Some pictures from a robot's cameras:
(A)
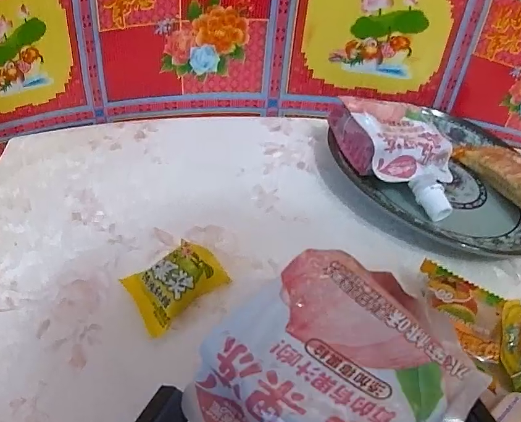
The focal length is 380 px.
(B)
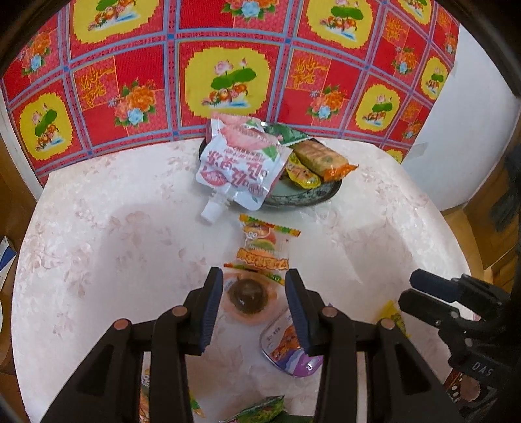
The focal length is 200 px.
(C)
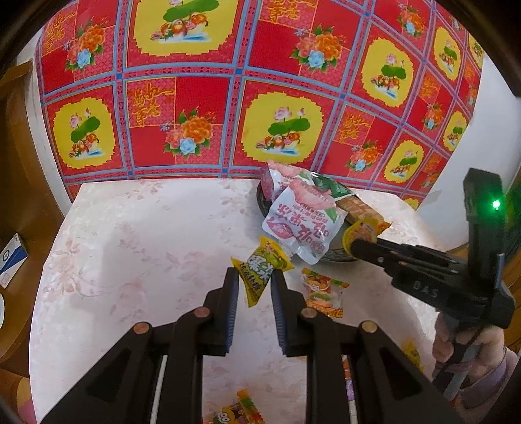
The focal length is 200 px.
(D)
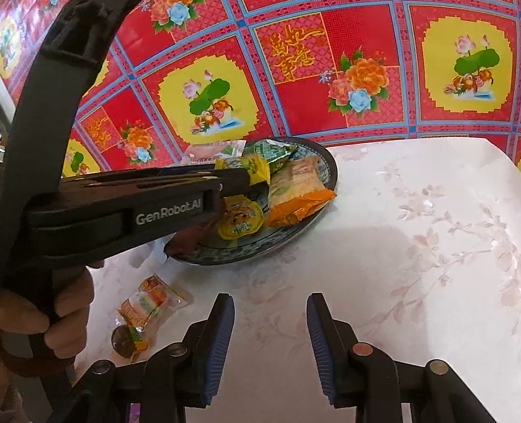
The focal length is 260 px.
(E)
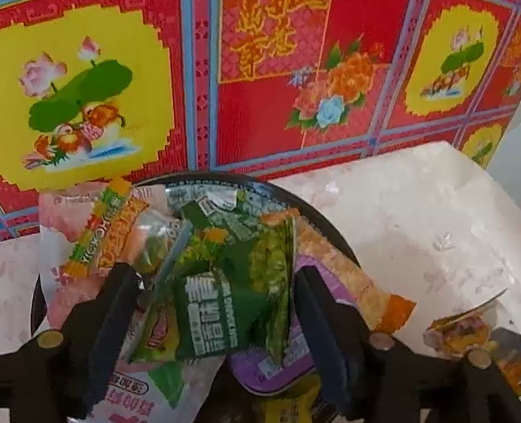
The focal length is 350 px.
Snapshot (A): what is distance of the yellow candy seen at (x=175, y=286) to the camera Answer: 15.6 centimetres
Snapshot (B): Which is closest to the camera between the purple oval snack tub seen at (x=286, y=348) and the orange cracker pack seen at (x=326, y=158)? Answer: The purple oval snack tub
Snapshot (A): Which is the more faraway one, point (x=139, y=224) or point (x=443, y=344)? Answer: Point (x=139, y=224)
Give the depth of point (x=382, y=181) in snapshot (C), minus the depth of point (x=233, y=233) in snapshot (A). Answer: 15.7 centimetres
